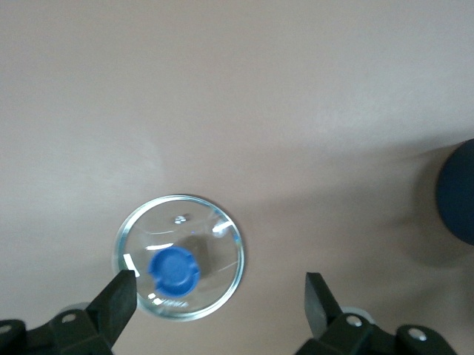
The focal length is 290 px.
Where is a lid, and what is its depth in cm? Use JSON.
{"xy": [183, 285], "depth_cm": 33.9}
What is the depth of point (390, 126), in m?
0.395
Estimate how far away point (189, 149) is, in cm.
38.3
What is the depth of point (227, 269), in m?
0.393
